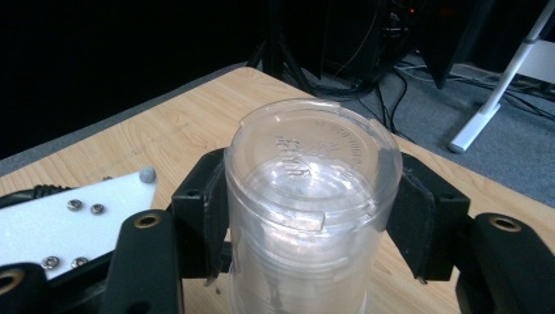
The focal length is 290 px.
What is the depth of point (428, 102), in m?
1.534
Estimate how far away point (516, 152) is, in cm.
123.6
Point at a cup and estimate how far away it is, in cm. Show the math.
Pixel: (313, 156)
Opposite edges: (229, 206), (390, 206)
Size in pixels = 390 − 229 = 161 px
Real size ≈ 4.7 cm
Distance from the camera = focal length × real size / size in pixels = 290 × 4.7 / 161 = 8.5 cm
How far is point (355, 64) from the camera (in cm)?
148.9
